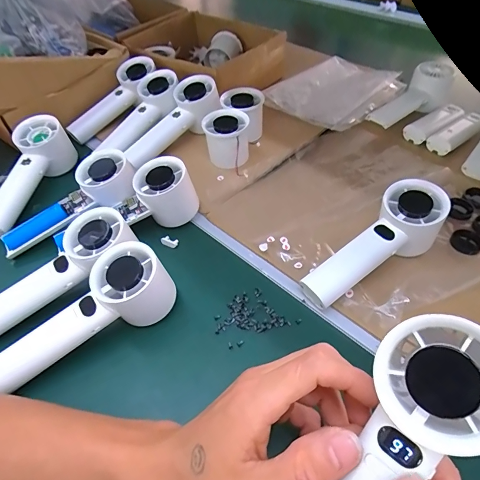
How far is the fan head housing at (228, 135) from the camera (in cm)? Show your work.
Endpoints: (225, 108), (225, 169)
Actual size ≈ 7.5 cm
Size in pixels = 169 - 108 = 61 px
Focal length ≈ 360 px
Depth = focal length · actual size / size in pixels = 360 · 7.5 / 61 = 44.3 cm
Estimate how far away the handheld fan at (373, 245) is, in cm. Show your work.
Endpoints: (438, 185), (323, 308)
Actual size ≈ 16.2 cm
Size in pixels = √((438 - 323)² + (308 - 185)²) = 168 px
Depth = focal length · actual size / size in pixels = 360 · 16.2 / 168 = 34.7 cm
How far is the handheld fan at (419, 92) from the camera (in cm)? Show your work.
Endpoints: (384, 128), (449, 64)
Actual size ≈ 12.9 cm
Size in pixels = √((449 - 384)² + (128 - 64)²) = 91 px
Depth = focal length · actual size / size in pixels = 360 · 12.9 / 91 = 51.0 cm
